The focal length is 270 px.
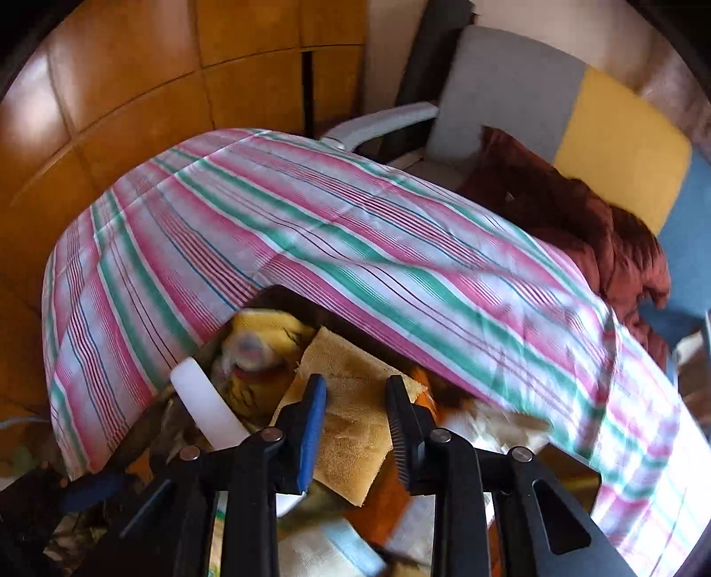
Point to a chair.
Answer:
(511, 89)

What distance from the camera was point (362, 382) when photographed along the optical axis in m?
0.121

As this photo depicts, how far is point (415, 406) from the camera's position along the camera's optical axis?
96mm

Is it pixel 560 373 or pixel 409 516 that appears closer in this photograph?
pixel 409 516

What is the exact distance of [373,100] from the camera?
95.7 cm

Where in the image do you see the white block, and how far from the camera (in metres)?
(205, 409), 0.114 metres

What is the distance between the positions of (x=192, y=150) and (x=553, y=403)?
68.3 cm

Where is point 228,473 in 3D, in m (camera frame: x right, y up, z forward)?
(-0.037, -0.048, 0.065)

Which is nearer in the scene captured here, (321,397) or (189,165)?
(321,397)

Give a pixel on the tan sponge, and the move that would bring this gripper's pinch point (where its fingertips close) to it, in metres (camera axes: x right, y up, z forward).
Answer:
(351, 422), offset (-0.002, -0.011, -0.019)

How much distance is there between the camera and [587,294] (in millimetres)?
236

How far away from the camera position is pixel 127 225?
0.287 m

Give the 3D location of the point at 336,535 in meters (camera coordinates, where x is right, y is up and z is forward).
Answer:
(-0.009, -0.108, 0.099)

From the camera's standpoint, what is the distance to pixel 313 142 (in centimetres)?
40.4

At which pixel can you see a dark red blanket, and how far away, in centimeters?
(578, 222), 33.2 centimeters

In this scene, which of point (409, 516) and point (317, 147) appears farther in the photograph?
point (317, 147)

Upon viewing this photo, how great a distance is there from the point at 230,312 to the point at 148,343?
0.296 feet

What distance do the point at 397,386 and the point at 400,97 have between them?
3.213 ft

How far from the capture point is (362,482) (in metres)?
0.097

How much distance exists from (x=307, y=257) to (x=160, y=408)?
0.179 m

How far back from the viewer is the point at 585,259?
304 mm

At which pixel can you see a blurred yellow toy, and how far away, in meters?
(262, 342), 0.143 meters
